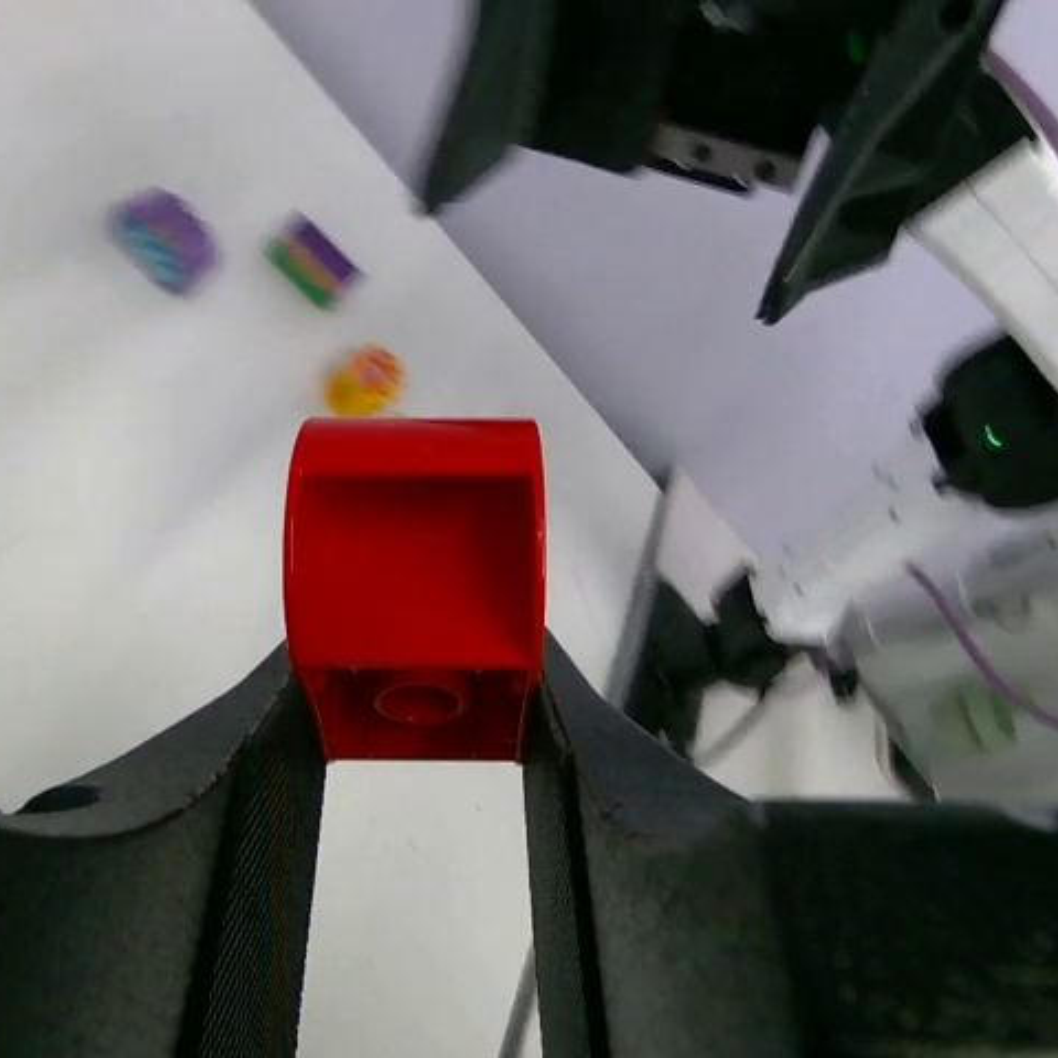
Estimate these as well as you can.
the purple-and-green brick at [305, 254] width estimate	1.6 inches
